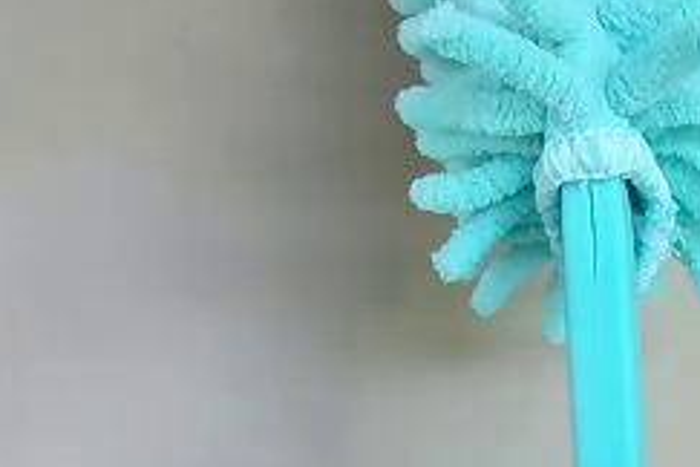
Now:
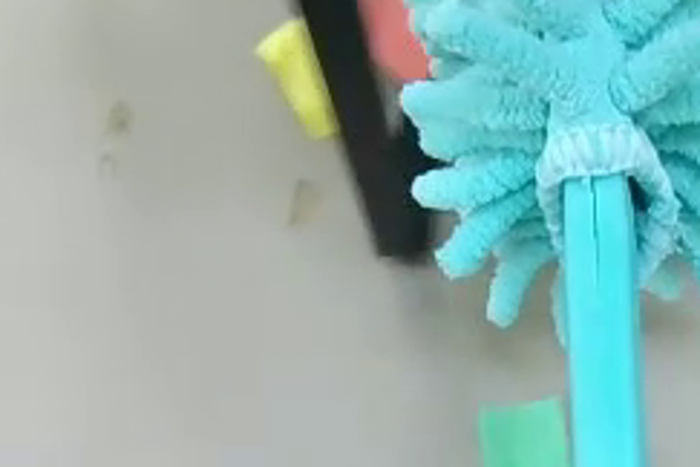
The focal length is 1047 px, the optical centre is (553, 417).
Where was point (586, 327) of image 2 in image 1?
moved
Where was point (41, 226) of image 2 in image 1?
out of view
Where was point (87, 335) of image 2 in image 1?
out of view
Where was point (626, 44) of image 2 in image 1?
moved
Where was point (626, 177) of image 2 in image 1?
moved
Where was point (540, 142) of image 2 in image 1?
moved
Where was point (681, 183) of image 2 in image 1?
moved
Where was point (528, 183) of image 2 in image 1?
moved
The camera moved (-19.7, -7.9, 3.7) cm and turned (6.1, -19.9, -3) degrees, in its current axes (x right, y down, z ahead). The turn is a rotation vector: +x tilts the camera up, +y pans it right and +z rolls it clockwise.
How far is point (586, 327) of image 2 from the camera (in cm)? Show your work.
Same point in image 1: it moved, so can't triangulate
Estimated depth ≈ 13.7 cm
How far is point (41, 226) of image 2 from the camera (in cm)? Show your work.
Same point in image 1: out of view, so can't triangulate
Estimated depth ≈ 25.4 cm
